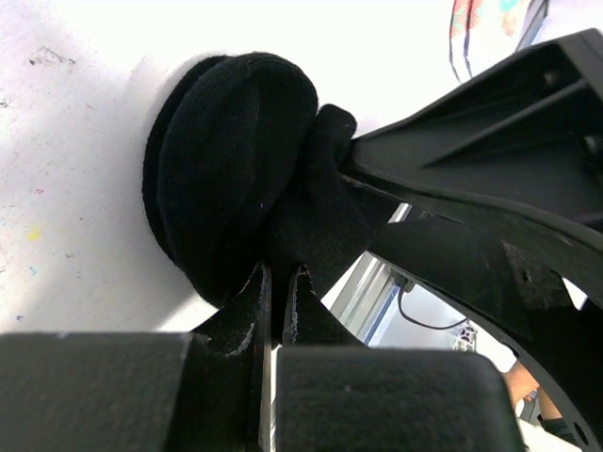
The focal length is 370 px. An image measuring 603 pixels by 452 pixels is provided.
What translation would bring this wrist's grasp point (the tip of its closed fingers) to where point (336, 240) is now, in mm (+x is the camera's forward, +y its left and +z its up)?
(2, -21, 13)

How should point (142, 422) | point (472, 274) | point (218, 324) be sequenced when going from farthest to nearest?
1. point (472, 274)
2. point (218, 324)
3. point (142, 422)

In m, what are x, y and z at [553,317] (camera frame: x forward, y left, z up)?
(0.137, -0.095, -0.034)

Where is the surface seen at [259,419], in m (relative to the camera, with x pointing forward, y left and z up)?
(0.069, 0.008, -0.036)

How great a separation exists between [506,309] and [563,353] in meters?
0.023

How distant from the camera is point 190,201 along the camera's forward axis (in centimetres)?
11.8

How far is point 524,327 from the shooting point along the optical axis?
0.138 m

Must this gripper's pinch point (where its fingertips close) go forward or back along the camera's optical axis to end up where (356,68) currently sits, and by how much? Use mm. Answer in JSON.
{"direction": "forward", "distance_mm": 33}

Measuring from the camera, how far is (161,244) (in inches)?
4.94

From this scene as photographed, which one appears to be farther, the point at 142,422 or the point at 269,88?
the point at 269,88

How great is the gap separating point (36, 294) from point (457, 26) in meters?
0.281

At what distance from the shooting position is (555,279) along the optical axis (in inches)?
5.70

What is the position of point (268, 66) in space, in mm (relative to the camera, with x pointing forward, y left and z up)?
(112, 10, 49)

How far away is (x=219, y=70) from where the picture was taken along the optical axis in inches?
4.16

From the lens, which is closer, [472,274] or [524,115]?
[524,115]

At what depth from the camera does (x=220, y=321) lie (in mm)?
86

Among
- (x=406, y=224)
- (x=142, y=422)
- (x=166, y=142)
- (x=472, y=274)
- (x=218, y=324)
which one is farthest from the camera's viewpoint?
(x=406, y=224)

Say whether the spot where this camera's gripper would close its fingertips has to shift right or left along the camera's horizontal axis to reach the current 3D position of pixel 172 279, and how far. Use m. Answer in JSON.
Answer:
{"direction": "left", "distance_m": 0.041}

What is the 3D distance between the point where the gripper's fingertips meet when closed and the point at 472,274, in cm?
8.0

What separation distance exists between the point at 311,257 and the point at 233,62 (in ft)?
0.249

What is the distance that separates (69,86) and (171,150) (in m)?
0.028

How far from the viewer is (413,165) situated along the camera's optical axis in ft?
0.398

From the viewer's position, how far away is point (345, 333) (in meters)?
0.081

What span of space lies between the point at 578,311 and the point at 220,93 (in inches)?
5.88

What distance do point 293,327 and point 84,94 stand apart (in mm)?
80

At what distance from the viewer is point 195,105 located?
0.104 m
